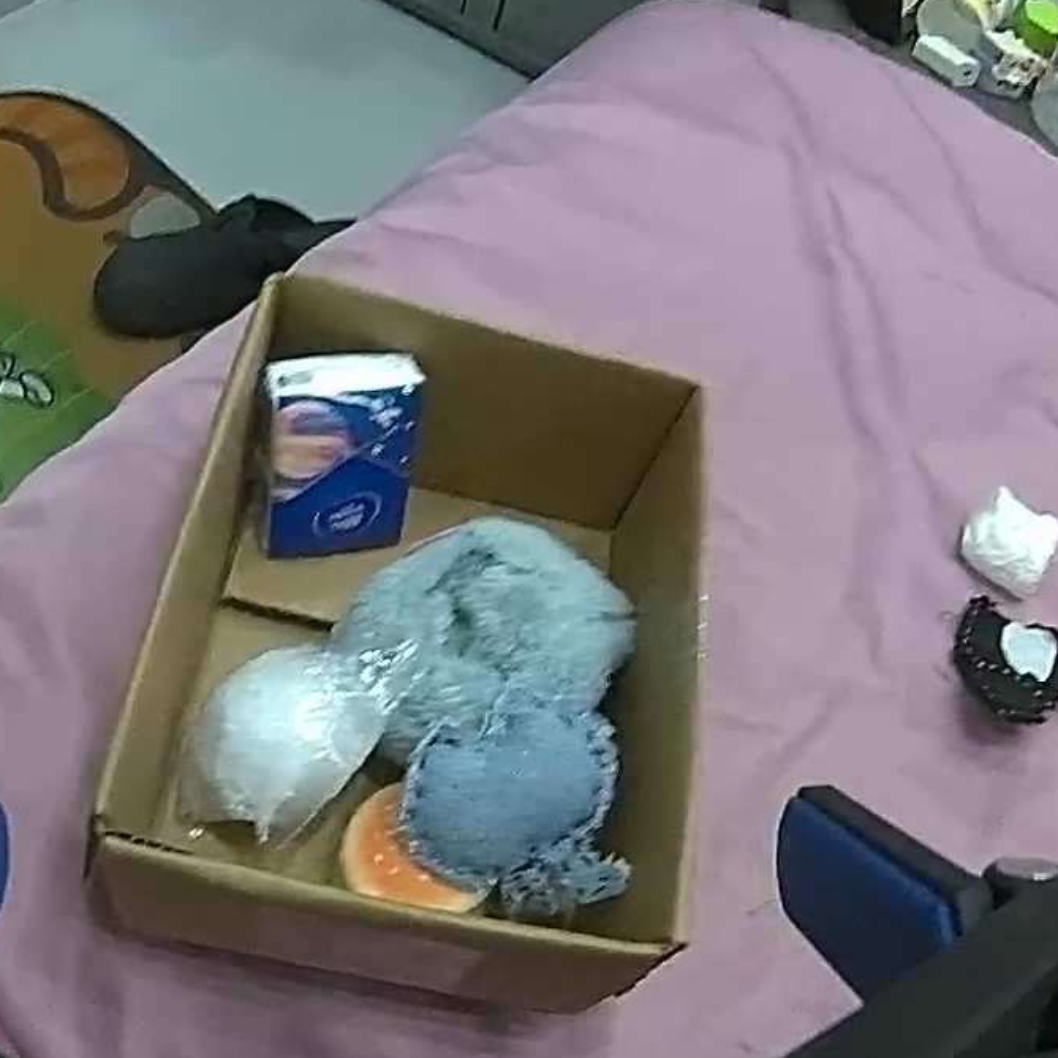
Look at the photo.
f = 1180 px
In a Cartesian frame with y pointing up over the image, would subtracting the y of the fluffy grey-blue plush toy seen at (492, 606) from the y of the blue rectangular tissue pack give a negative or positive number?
positive
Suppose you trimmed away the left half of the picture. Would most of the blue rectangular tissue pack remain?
no
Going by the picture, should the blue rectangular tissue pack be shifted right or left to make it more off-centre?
left
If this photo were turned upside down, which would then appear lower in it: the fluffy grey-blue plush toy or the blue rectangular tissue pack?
the blue rectangular tissue pack
